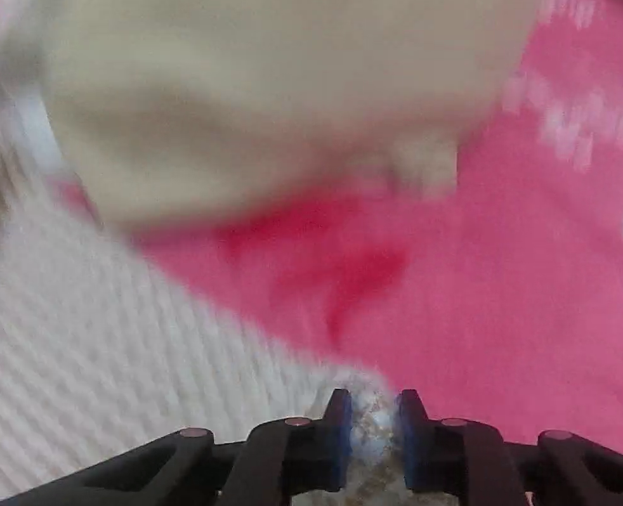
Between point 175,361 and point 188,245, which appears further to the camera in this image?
point 188,245

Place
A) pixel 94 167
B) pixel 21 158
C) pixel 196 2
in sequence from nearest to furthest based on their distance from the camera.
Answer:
pixel 196 2 < pixel 94 167 < pixel 21 158

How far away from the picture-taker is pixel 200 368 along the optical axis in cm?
19.3

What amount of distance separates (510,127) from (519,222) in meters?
0.096

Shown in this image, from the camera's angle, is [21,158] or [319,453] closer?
[319,453]

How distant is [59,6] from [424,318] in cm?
23.8

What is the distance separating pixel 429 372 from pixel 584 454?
13.4 cm

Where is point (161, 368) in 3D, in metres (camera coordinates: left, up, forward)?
(0.065, -0.048, 0.193)

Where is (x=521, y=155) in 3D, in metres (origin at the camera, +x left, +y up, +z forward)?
(-0.140, 0.069, 0.295)

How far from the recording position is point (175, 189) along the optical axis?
242 mm

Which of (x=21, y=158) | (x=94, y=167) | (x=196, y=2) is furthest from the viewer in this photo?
(x=21, y=158)

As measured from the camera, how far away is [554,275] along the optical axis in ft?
0.758

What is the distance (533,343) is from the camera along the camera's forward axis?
0.207m

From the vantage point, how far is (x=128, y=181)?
234mm

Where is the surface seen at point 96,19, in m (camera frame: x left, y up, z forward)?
(0.103, 0.110, 0.187)

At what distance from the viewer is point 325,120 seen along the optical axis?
0.795 feet

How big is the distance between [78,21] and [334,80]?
132 mm

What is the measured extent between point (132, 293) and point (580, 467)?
20.1cm

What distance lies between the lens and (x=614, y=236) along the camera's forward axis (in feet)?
0.815

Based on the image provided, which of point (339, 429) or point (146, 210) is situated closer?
point (339, 429)

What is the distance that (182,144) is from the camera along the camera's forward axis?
0.225 meters

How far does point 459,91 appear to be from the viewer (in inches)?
9.99

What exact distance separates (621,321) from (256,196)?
0.211 metres
